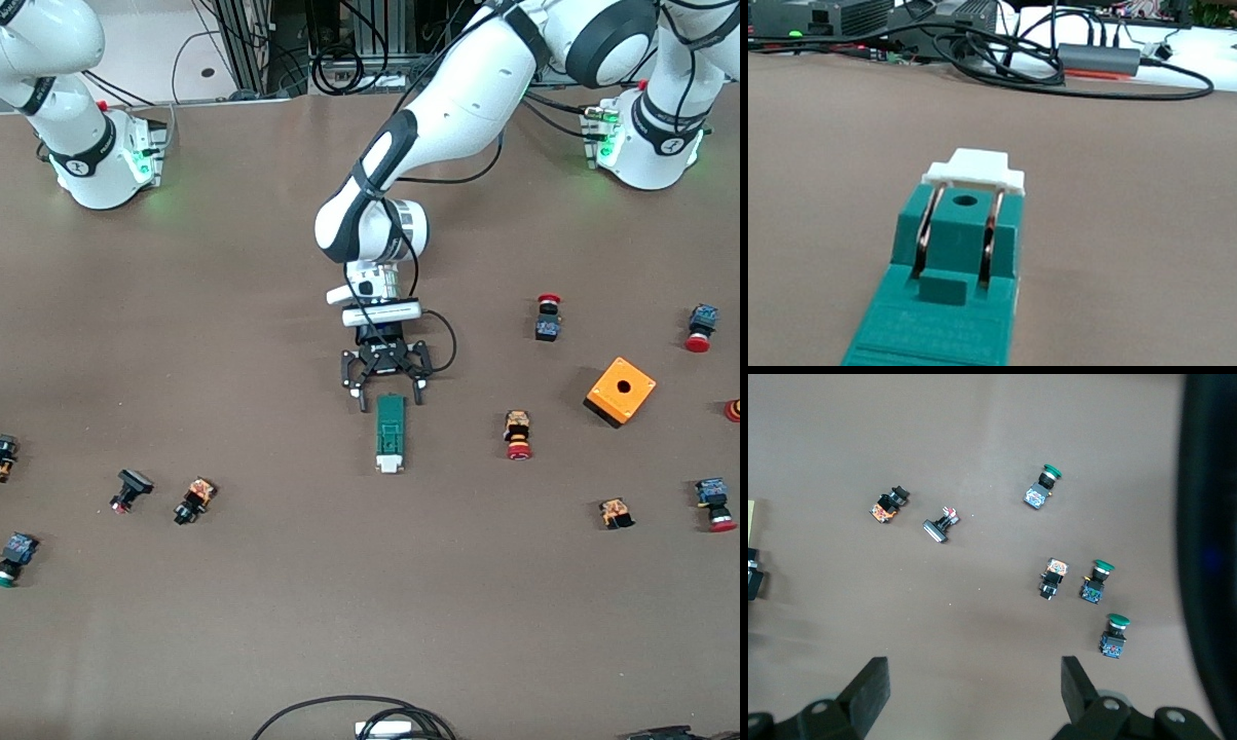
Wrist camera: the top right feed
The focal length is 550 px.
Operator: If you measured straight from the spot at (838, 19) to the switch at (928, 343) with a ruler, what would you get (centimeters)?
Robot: 62 cm
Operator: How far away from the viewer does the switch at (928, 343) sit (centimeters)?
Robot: 15 cm
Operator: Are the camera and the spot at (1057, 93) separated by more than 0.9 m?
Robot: no
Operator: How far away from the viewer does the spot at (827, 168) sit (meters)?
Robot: 0.34 m
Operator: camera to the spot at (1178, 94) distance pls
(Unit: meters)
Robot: 0.56 m
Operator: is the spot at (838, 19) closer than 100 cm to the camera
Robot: yes
